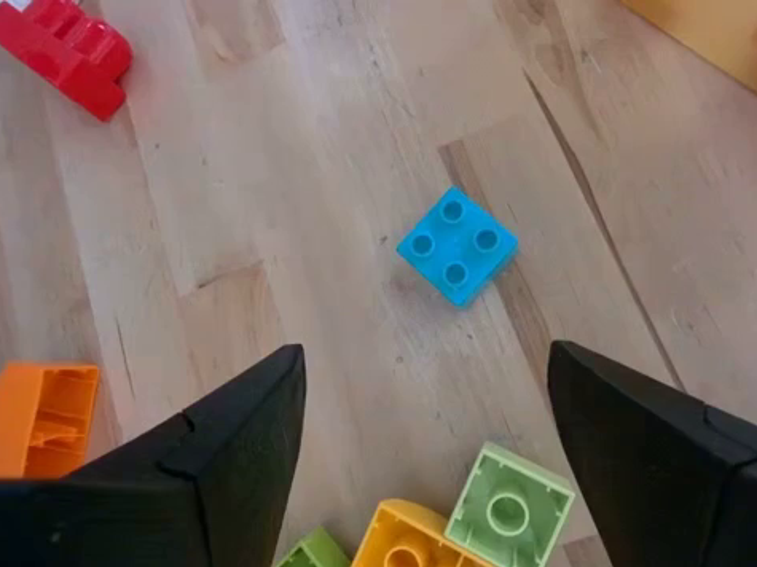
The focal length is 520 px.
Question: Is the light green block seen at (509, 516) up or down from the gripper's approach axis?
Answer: Down

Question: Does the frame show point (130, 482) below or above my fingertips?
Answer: Below

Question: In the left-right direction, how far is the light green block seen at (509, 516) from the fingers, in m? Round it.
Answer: Right: 0.03 meters

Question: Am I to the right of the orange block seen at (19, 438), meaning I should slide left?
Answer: Yes

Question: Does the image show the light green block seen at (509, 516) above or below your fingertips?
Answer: Below

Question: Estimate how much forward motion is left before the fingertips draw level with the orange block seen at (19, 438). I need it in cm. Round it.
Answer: 8 centimeters

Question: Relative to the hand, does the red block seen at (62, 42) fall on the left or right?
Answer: Left

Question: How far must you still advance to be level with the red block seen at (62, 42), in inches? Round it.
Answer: 7 inches

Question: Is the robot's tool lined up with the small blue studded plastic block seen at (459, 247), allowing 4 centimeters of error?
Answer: Yes

